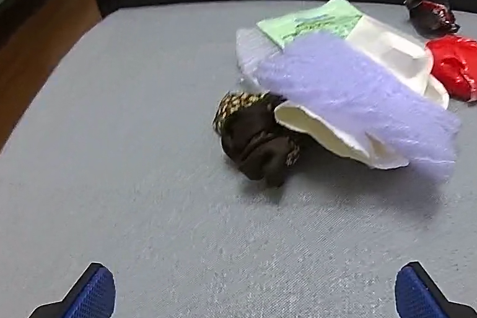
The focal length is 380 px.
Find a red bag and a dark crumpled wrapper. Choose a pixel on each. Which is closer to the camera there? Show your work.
Red bag: pixel (466, 66), depth: about 28.5 cm
Dark crumpled wrapper: pixel (256, 136), depth: about 24.4 cm
Compare the depths: 24.4 < 28.5
Closer: dark crumpled wrapper
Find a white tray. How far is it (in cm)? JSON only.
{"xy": [398, 54], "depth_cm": 27.5}
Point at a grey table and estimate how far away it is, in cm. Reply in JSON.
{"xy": [256, 315], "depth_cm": 20.5}
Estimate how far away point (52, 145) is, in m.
0.32
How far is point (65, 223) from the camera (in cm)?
25.9
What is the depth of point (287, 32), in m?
0.33
